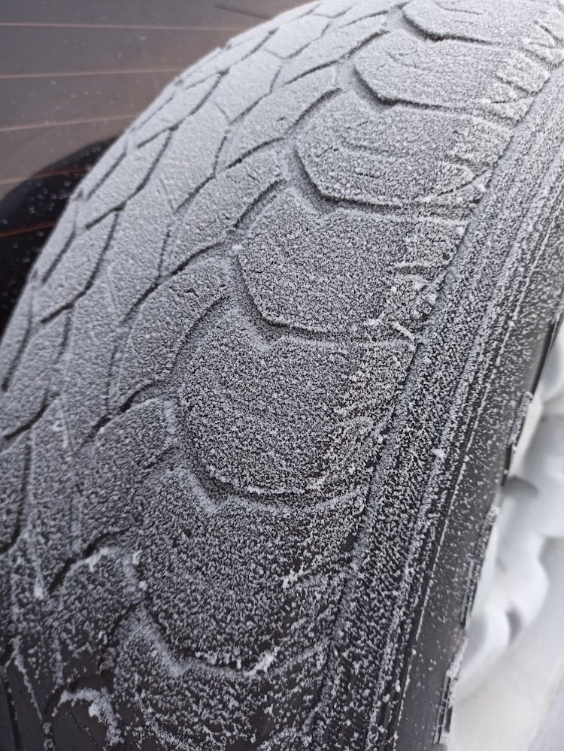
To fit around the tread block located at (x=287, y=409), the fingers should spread 48 millimetres.
